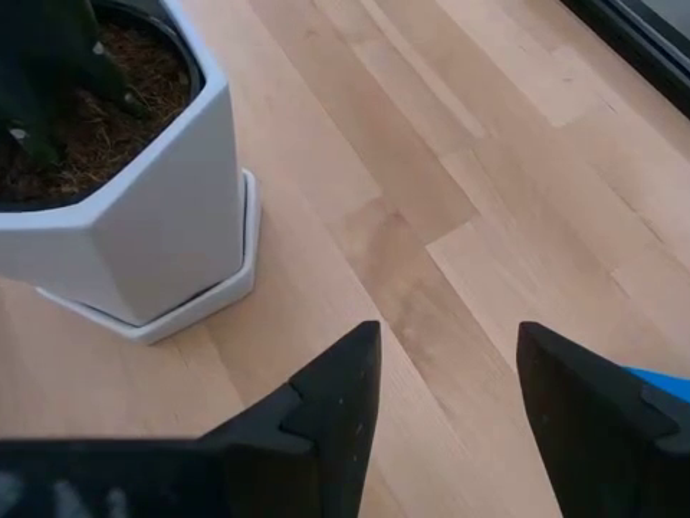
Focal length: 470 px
gripper-frame offset to the cactus at (30,55) = left by 13.5 centimeters, then up by 6.5 centimeters, then forward by 6.8 centimeters
